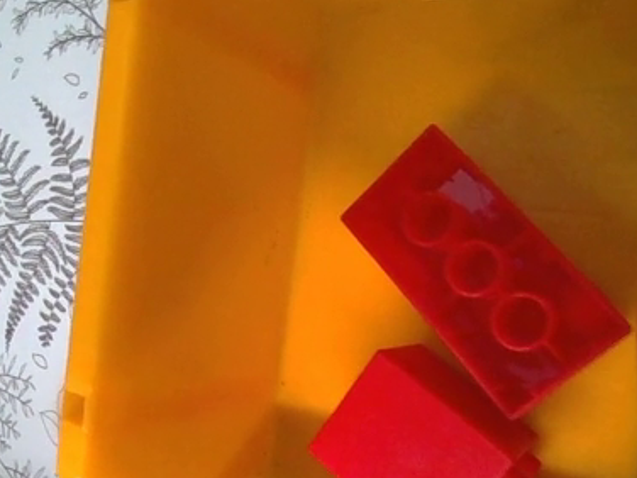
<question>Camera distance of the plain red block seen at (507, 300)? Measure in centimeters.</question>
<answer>I'd estimate 14.7 centimeters.</answer>
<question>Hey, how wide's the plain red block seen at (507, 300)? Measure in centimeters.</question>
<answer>I'd say 3.1 centimeters.</answer>
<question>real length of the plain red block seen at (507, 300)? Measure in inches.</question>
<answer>I'd say 2.5 inches.</answer>
